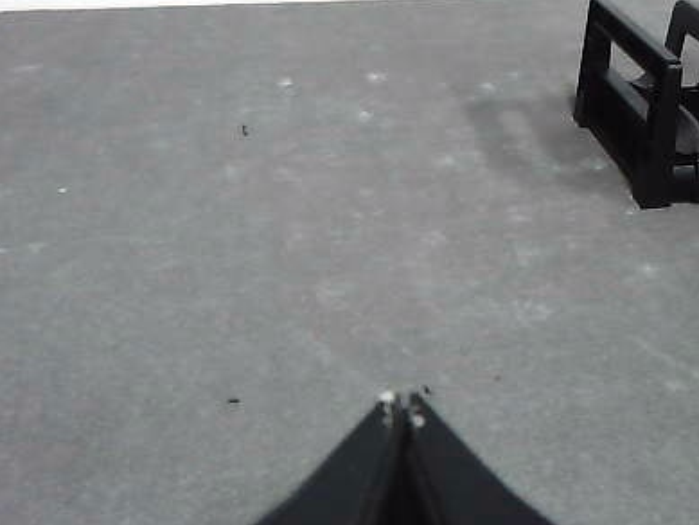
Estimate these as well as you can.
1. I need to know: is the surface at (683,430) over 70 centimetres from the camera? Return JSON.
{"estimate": false}
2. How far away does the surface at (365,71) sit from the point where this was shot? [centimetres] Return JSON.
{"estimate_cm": 59.9}
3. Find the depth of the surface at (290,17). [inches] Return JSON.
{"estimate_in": 28.1}
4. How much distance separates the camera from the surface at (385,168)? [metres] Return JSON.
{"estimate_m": 0.469}
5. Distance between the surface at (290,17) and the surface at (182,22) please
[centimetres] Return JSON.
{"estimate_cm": 9.1}
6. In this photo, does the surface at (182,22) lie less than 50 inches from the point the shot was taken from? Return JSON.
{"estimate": true}
